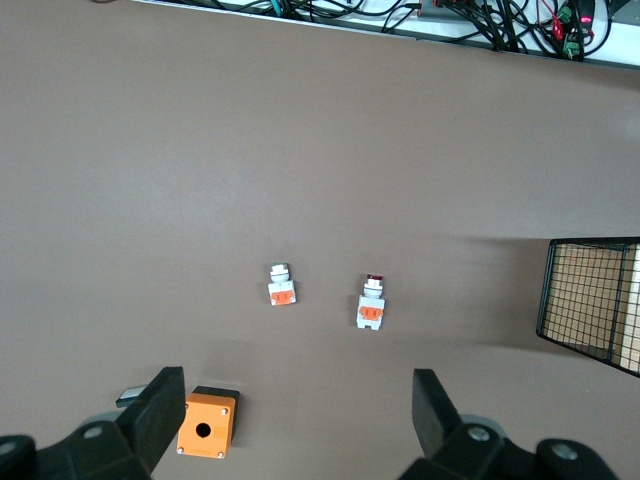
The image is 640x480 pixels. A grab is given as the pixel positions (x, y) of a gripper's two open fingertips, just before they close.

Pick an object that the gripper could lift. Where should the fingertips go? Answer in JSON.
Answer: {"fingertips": [[187, 417], [240, 424]]}

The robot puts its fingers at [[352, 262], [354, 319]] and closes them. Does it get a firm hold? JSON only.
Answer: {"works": false, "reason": "slips"}

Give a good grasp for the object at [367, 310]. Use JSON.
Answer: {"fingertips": [[351, 298], [388, 303]]}

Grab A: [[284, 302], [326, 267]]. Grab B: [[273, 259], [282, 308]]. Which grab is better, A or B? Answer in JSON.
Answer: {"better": "B", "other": "finger_hits_object"}

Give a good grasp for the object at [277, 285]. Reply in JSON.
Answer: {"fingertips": [[264, 285], [299, 281]]}

